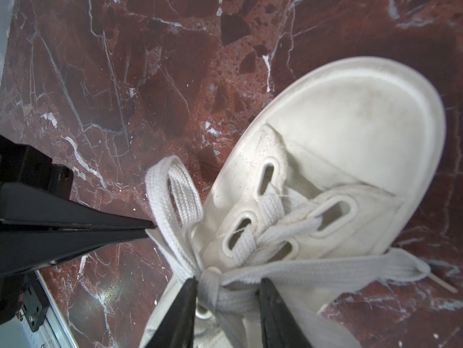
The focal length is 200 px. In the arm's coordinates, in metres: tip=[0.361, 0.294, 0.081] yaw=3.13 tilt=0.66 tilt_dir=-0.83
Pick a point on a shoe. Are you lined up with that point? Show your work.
Shoe: pixel (322, 183)
Going straight down, the gripper lands at: (223, 287)
Offset right in the picture ≈ 0.042 m
Offset up in the picture ≈ 0.046 m
Picture right, in the arm's axes = (cos(yaw), sin(yaw)) = (cos(3.13), sin(3.13)) = (-1.000, 0.012)
Picture up, in the arm's axes = (-sin(yaw), cos(yaw)) = (-0.012, -1.000)
Move = offset right × picture right + offset up × picture up = 0.042 × (-1.000, 0.012) + 0.046 × (-0.012, -1.000) = (-0.043, -0.045) m
Target = tip + move = (0.361, 0.294) + (-0.043, -0.045) = (0.318, 0.249) m
Length of the move = √((-0.043)² + (-0.045)²) = 0.062 m
Lined up (within 0.02 m)? 0.062 ≥ 0.02, so no
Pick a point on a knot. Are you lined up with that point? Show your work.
Knot: pixel (208, 282)
Going straight down, the gripper lands at: (223, 287)
Offset right in the picture ≈ -0.005 m
Offset up in the picture ≈ 0.004 m
Picture right, in the arm's axes = (cos(yaw), sin(yaw)) = (cos(3.13), sin(3.13)) = (-1.000, 0.012)
Picture up, in the arm's axes = (-sin(yaw), cos(yaw)) = (-0.012, -1.000)
Move = offset right × picture right + offset up × picture up = -0.005 × (-1.000, 0.012) + 0.004 × (-0.012, -1.000) = (0.005, -0.004) m
Target = tip + move = (0.361, 0.294) + (0.005, -0.004) = (0.366, 0.290) m
Length of the move = √(0.005² + (-0.004)²) = 0.006 m
Lined up (within 0.02 m)? 0.006 < 0.02, so yes
